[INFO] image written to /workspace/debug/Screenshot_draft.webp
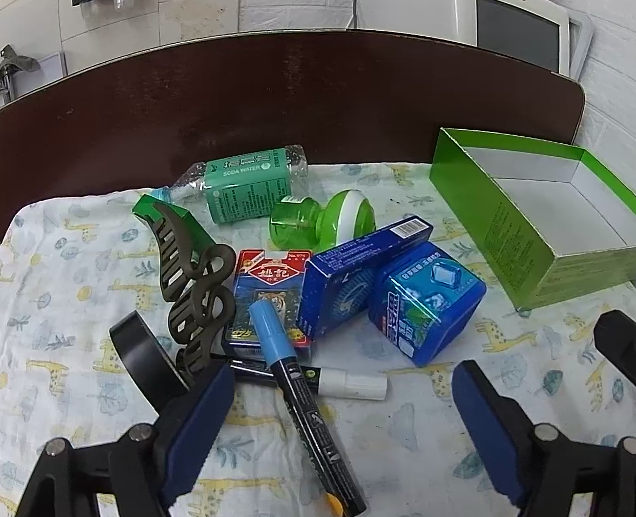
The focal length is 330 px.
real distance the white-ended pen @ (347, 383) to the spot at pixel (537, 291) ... 16.4 cm
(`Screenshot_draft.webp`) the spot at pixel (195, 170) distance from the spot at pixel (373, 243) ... 18.5 cm
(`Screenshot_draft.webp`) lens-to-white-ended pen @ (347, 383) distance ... 18.2 cm
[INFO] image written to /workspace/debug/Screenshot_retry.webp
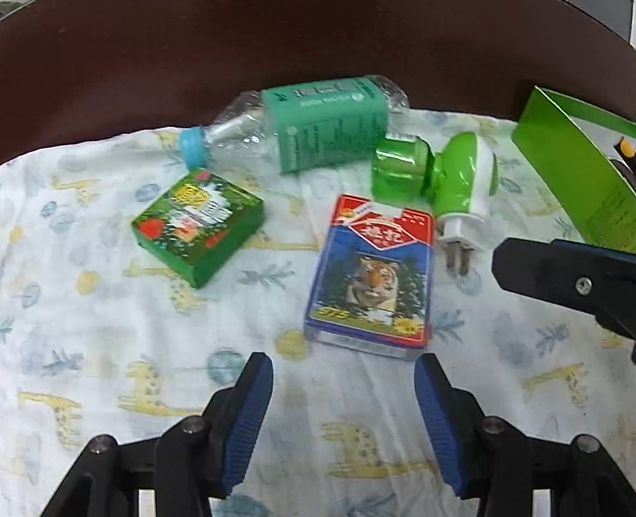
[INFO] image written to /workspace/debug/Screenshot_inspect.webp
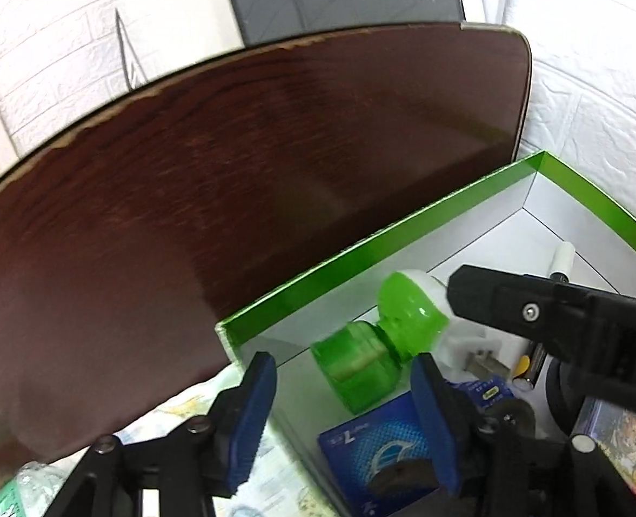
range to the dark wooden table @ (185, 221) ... 11.4 cm
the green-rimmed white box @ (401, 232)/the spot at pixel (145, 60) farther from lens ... The spot at pixel (145, 60)
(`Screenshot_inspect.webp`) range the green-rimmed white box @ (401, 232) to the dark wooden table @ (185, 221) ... 11.0 cm
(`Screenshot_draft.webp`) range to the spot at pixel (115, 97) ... 25.0 cm
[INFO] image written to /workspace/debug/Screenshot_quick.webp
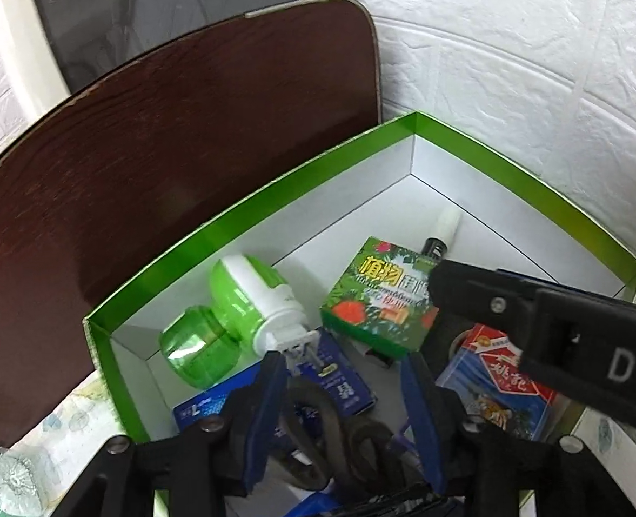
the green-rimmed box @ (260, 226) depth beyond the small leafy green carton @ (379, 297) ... 3.7 cm
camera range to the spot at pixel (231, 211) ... 18.5 cm
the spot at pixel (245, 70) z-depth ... 15.0 cm
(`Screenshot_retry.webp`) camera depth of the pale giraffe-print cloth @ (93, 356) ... 14.2 cm
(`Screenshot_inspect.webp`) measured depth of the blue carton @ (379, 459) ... 13.6 cm
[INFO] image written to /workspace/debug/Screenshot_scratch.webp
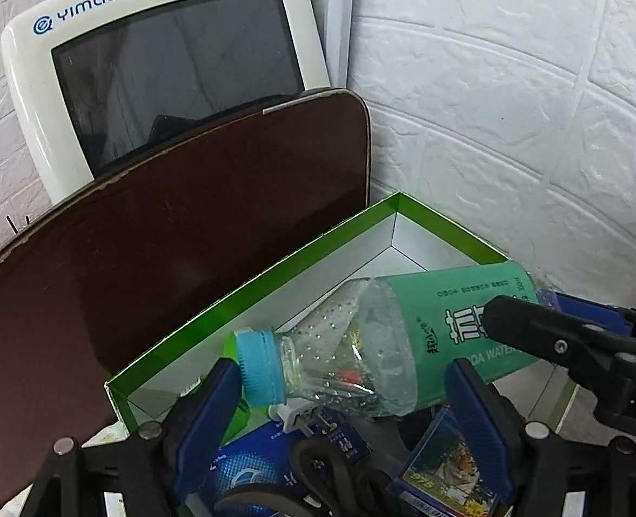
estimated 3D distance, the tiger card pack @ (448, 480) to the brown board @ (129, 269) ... 20.0 cm
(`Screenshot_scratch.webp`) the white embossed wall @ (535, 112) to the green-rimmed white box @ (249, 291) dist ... 21.5 cm
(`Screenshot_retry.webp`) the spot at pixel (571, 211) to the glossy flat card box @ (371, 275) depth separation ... 6.3 cm
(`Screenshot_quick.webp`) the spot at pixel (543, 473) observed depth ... 5.4 cm
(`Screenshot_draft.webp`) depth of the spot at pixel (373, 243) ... 19.3 cm
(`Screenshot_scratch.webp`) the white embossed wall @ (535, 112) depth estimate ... 15.5 cm
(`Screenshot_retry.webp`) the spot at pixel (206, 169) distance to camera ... 20.8 cm
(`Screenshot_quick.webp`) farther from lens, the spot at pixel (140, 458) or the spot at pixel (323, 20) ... The spot at pixel (323, 20)
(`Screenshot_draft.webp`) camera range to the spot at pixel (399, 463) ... 15.7 cm
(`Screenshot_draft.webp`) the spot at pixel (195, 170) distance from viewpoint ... 28.1 cm
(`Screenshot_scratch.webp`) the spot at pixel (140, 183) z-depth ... 14.0 cm
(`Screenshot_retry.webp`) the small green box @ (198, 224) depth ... 17.3 cm
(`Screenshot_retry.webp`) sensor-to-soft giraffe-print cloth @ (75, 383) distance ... 13.2 cm
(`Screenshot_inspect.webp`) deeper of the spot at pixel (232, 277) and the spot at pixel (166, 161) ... The spot at pixel (232, 277)
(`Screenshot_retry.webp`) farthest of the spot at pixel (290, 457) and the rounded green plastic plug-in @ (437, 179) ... The rounded green plastic plug-in @ (437, 179)
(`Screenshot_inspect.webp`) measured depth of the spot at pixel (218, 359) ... 17.1 cm
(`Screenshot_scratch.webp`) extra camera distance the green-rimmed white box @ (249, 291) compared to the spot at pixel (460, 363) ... 11.6 cm
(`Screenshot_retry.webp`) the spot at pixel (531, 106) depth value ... 24.3 cm
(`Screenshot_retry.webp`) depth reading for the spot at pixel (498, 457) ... 5.8 cm
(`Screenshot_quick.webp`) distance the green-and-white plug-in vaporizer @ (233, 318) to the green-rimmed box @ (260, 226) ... 6.7 cm
